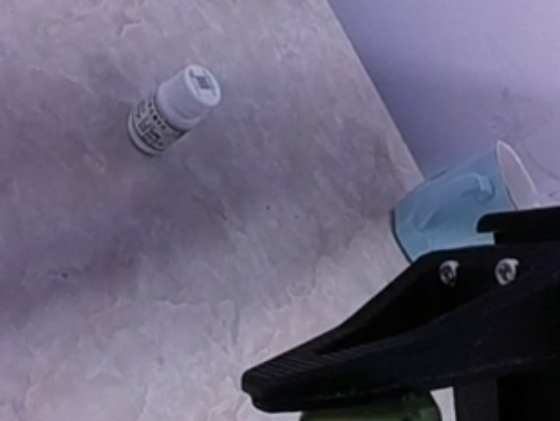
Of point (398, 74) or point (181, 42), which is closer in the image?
point (181, 42)

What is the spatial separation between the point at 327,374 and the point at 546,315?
0.045 meters

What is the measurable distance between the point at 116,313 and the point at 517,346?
8.41 inches

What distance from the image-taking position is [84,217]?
298 mm

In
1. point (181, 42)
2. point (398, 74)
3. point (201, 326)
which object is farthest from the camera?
point (398, 74)

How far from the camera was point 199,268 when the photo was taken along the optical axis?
0.344m

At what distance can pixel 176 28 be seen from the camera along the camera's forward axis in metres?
0.418

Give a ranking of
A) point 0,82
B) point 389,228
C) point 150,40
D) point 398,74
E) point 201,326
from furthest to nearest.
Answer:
point 398,74 → point 389,228 → point 150,40 → point 201,326 → point 0,82

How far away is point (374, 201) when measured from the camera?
536 mm

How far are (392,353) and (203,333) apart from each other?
0.224 m

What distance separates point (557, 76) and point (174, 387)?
1.702 ft

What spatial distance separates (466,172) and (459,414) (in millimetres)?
337

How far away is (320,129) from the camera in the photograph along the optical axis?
0.516 metres

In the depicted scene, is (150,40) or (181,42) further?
(181,42)

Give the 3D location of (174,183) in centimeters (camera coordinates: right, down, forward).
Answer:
(-5.9, -1.5, 35.6)

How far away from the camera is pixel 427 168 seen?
71.7cm

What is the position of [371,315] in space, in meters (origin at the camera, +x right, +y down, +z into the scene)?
(0.021, 0.024, 0.144)

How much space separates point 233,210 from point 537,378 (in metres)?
0.259

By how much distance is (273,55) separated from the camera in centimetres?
50.5

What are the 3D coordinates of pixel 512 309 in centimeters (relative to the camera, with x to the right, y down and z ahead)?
(4.4, 1.9, 11.6)

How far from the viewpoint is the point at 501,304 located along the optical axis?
0.383 feet

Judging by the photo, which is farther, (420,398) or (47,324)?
(47,324)

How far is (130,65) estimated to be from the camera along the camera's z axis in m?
0.367
